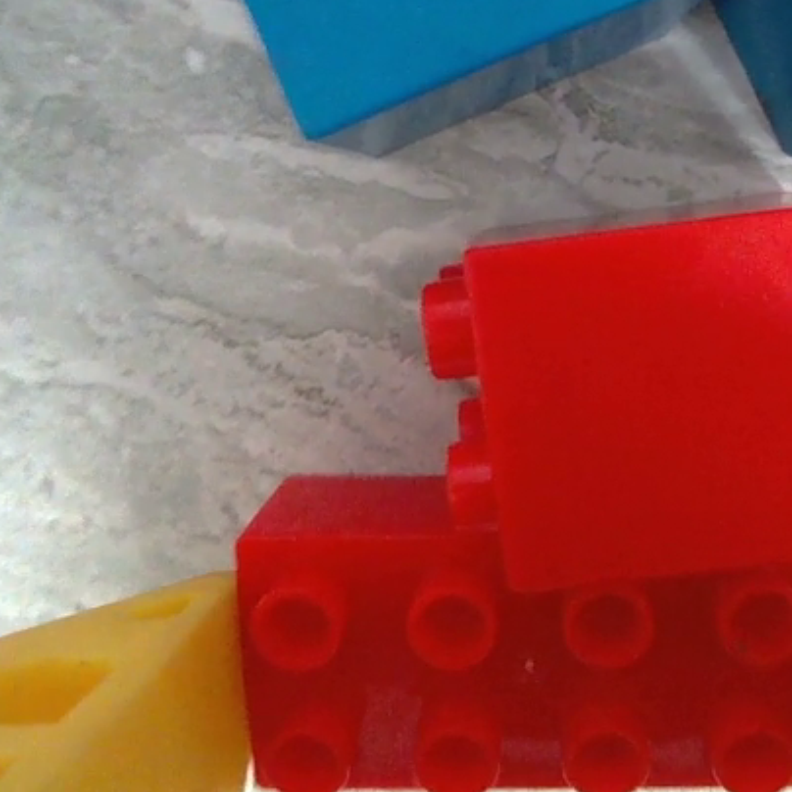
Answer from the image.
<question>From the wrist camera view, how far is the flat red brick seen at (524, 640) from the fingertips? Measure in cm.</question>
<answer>1.0cm</answer>
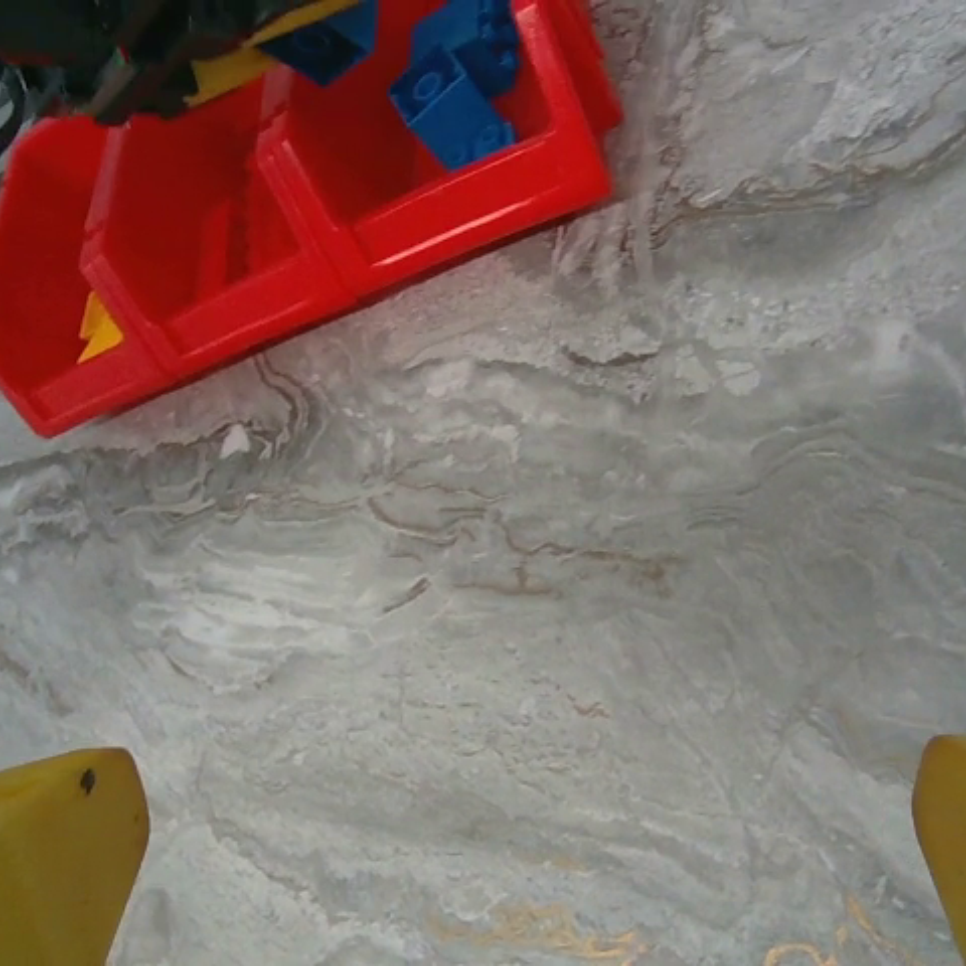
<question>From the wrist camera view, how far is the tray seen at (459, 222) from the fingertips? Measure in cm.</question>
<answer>25.1cm</answer>
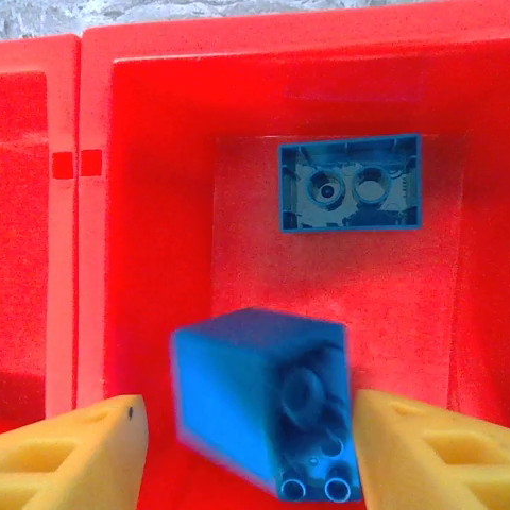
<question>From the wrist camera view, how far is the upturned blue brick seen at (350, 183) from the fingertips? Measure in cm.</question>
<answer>8.6cm</answer>
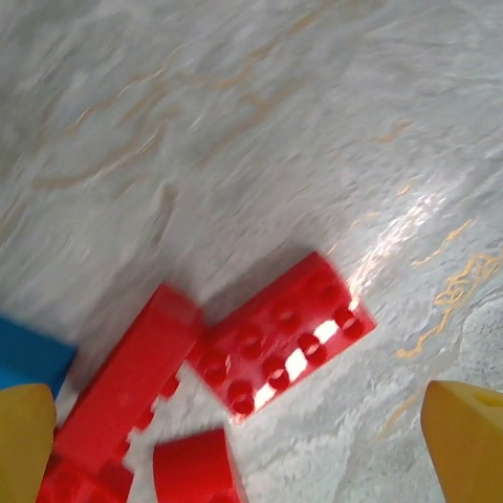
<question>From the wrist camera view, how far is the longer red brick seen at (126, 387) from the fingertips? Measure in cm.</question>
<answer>5.8cm</answer>
